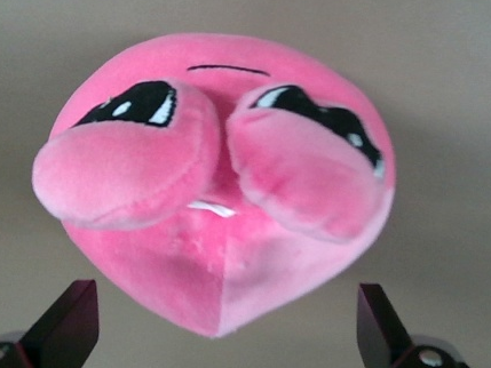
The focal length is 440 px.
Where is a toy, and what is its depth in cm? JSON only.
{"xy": [193, 168], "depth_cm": 12.7}
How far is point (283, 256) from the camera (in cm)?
18.4
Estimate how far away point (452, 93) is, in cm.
30.1
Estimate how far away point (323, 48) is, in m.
0.294
